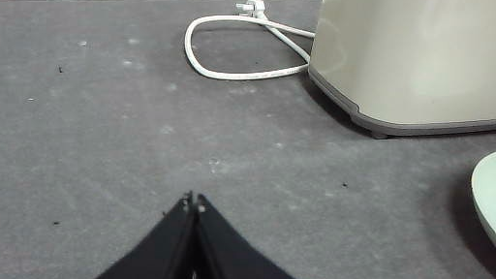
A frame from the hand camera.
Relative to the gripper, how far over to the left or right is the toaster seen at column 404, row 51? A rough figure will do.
For the toaster seen at column 404, row 51: 17 cm to the right.
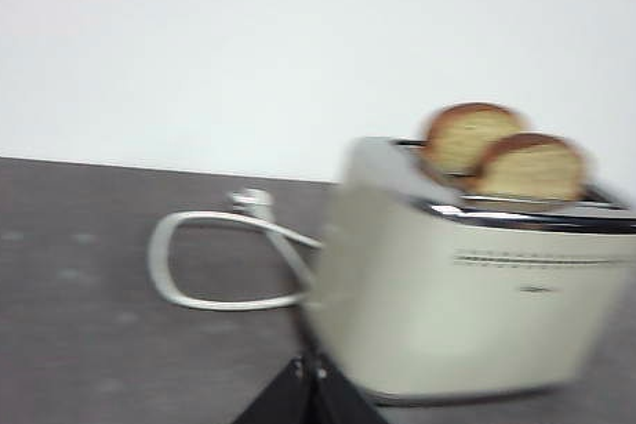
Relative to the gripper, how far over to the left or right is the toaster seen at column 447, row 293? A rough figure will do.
For the toaster seen at column 447, row 293: 10 cm to the right.
